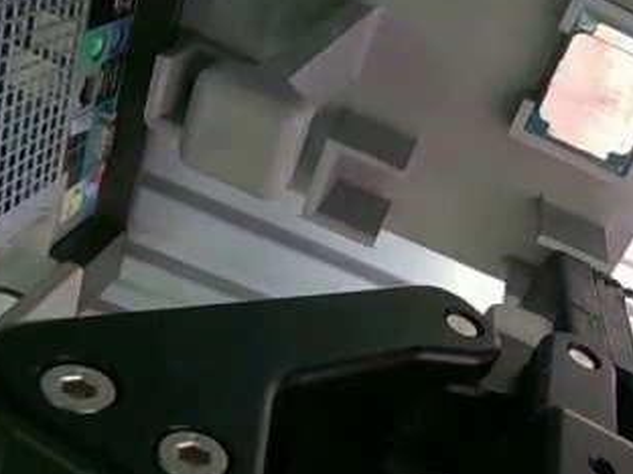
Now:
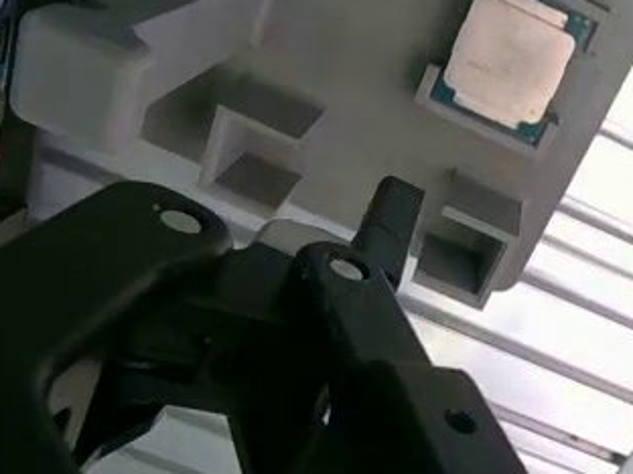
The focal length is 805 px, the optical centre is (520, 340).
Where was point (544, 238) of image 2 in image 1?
[622, 260]
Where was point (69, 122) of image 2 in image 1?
[234, 172]
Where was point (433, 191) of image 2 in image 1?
[518, 216]
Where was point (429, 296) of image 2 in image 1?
hidden
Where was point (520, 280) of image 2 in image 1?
hidden
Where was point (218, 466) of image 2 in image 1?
out of view
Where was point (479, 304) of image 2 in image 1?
hidden
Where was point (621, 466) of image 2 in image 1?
out of view
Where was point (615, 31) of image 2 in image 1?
out of view
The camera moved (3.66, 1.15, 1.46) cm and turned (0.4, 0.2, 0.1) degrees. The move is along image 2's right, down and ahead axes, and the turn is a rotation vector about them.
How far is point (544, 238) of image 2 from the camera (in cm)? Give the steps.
Match in image 1: (622, 260)
Lens distortion: small
Corrected for the turn = (622, 260) rotated by (-0.4, -0.2, -0.1) degrees = (619, 266)
Shift in x = 619 − 544 = 75 px
Pixels from centre = 619 − 520 = 99 px
Depth = (focal length × move right − pixels from centre × move ahead) ÷ shift = (805 × 3.66 − 99 × 1.46) ÷ 75 = (2946.3 − 144.54) ÷ 75 = 2801.76 ÷ 75 = 37.4 cm
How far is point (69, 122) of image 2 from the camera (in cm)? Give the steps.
Match in image 1: (234, 172)
Lens distortion: small
Corrected for the turn = (234, 172) rotated by (-0.4, -0.2, -0.1) degrees = (231, 178)
Shift in x = 231 − 69 = 162 px
Pixels from centre = 231 − 520 = -289 px
Depth = (focal length × move right − pixels from centre × move ahead) ÷ shift = (805 × 3.66 − (-289) × 1.46) ÷ 162 = (2946.3 − (-421.94)) ÷ 162 = 3368.24 ÷ 162 = 20.8 cm
